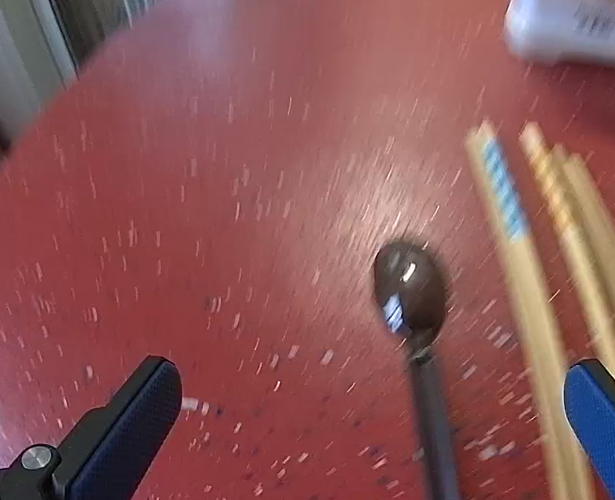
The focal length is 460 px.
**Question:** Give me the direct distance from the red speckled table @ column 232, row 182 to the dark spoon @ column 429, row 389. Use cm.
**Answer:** 15.3 centimetres

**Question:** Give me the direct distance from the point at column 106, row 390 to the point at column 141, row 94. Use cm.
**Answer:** 24.5 centimetres

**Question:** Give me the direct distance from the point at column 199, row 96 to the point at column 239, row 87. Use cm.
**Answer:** 3.1 centimetres

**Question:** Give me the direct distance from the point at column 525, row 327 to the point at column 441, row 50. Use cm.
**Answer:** 23.8 centimetres

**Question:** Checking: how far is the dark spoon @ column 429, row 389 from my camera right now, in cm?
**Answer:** 16.1 centimetres

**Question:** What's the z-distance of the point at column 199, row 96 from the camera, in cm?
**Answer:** 31.7 centimetres

